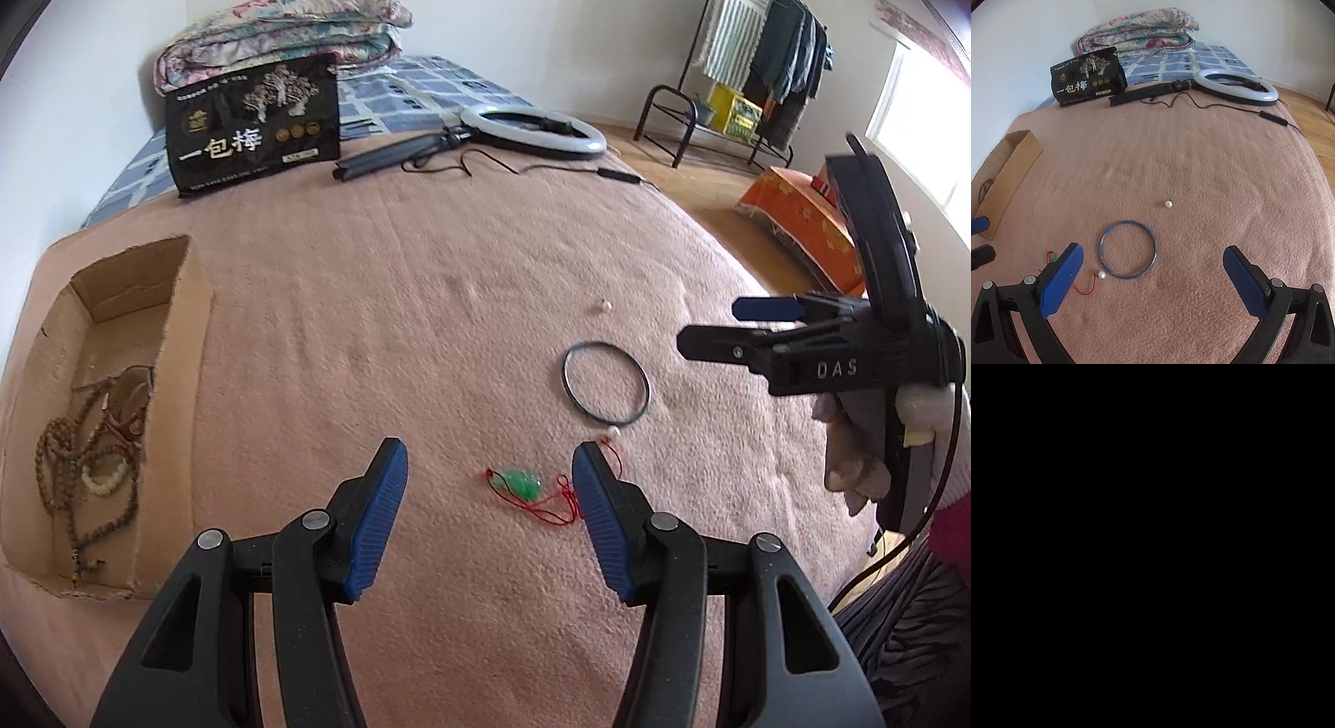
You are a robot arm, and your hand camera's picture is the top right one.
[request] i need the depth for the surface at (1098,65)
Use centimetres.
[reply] 39.8 cm or so.
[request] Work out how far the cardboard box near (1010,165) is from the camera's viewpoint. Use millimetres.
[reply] 262 mm, roughly.
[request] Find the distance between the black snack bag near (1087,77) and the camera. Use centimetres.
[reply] Around 41.8 cm.
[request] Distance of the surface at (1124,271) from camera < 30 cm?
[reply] yes
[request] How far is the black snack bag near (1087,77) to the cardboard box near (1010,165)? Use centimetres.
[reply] The distance is about 33.1 cm.
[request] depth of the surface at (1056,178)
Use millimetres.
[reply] Somewhere near 279 mm.
